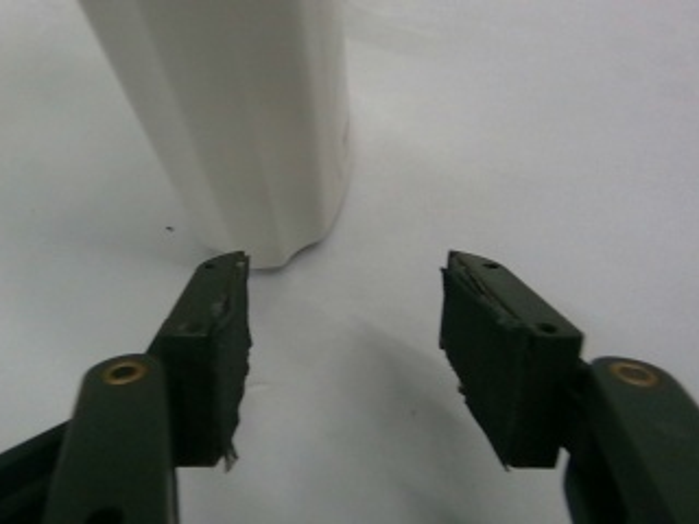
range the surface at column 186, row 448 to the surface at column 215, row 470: 53 millimeters
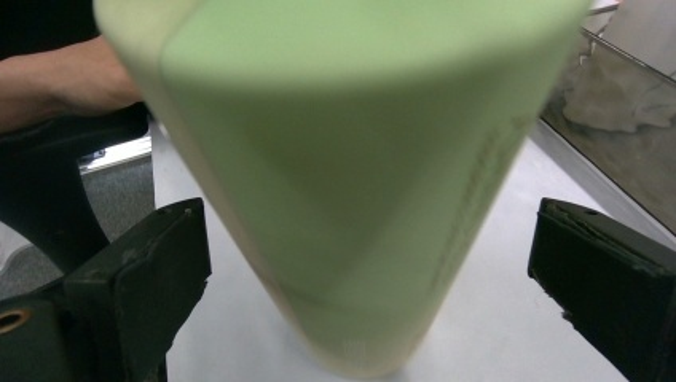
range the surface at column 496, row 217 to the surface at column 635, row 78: 111 millimeters
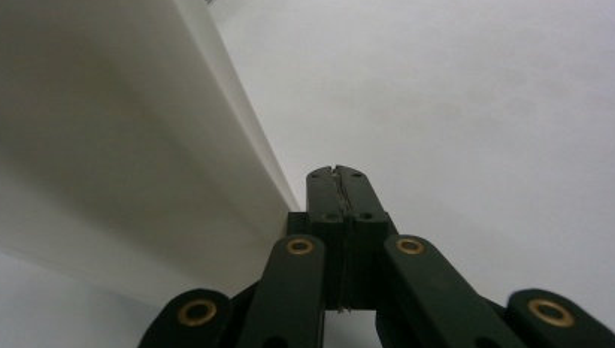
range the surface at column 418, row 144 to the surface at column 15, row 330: 176 millimeters
